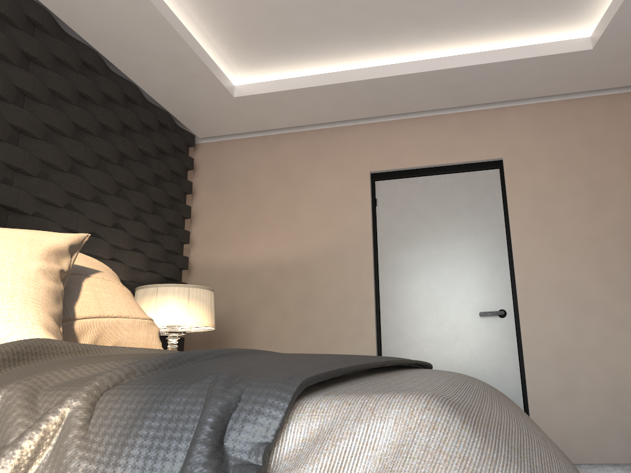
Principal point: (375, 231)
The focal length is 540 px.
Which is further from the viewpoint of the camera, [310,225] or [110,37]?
[310,225]

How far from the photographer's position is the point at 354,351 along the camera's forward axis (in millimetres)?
3842

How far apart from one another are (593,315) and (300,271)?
2076 millimetres

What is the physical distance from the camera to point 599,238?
371 cm

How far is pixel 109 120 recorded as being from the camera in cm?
328

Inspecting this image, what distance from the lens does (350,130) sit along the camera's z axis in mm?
4275

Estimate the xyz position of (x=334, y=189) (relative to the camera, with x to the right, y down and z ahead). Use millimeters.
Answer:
(-314, -322, 4179)

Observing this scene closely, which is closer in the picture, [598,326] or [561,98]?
[598,326]

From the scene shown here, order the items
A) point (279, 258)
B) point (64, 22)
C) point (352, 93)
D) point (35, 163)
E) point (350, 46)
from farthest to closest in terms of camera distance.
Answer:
point (279, 258) > point (352, 93) > point (350, 46) > point (64, 22) > point (35, 163)

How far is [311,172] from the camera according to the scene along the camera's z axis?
4251 millimetres

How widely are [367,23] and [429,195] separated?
4.36 feet

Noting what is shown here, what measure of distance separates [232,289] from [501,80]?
2492 mm

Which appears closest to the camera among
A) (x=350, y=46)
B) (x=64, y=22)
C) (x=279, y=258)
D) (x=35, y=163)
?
(x=35, y=163)

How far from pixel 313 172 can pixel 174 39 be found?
146 centimetres

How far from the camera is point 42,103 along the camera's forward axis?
2.79 m

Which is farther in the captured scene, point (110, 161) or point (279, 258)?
point (279, 258)

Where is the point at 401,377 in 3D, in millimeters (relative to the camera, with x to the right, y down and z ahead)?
(37, 210, 774)

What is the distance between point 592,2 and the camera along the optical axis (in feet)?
10.6

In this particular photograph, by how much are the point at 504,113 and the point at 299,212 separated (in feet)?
5.65

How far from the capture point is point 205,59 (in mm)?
3398

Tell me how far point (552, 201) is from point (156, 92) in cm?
285

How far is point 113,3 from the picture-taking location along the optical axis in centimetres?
282

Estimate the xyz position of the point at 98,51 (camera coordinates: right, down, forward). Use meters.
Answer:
(-1.64, -1.07, 3.22)
